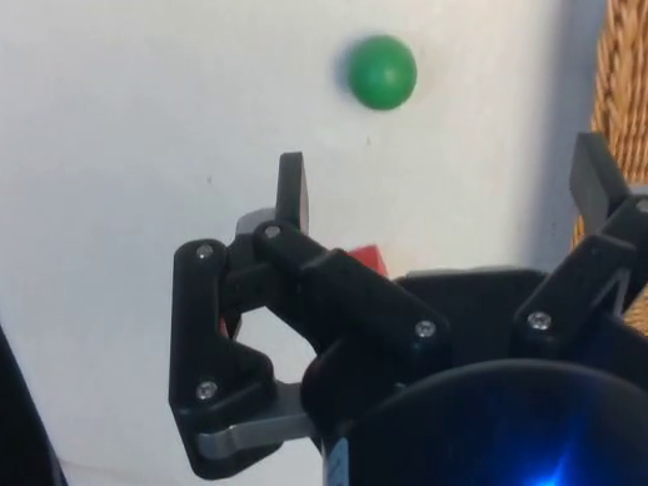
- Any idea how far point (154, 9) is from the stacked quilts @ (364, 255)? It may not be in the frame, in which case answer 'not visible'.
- not visible
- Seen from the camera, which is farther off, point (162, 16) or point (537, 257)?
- Point (537, 257).
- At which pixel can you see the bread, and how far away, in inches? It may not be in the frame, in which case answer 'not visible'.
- not visible
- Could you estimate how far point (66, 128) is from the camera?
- Roughly 20.2 inches.
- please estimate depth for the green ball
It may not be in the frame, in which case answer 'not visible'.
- Roughly 17.8 inches.
